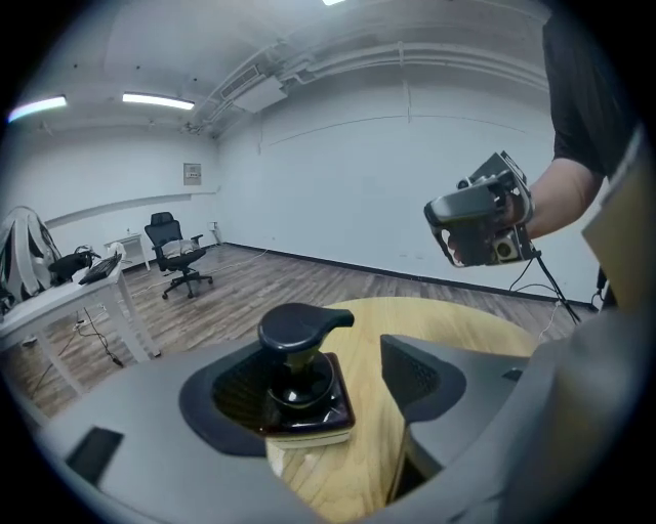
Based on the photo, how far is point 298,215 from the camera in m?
2.65

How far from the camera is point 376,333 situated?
0.24 metres

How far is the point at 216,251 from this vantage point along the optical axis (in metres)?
3.44

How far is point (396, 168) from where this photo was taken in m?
1.77

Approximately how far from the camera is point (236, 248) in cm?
366.9

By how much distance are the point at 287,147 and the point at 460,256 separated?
3082 mm

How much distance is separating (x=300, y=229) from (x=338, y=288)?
1.35m

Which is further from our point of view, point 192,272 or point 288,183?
point 288,183

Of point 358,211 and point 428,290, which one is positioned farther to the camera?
point 358,211

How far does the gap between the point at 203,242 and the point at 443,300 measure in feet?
17.41

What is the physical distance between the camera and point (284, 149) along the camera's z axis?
2.40 metres

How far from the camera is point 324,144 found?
2.08m

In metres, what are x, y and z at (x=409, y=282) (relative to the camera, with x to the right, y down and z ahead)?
(1.142, 0.340, 2.003)

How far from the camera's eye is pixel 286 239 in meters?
2.92

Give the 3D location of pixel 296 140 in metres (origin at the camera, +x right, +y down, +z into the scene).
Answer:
(-0.530, -2.031, 2.251)

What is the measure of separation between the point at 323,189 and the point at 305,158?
25.45 inches

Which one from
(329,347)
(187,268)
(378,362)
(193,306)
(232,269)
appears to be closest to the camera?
(378,362)

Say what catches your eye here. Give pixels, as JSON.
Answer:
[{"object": "small bottle", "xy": [298, 381]}]
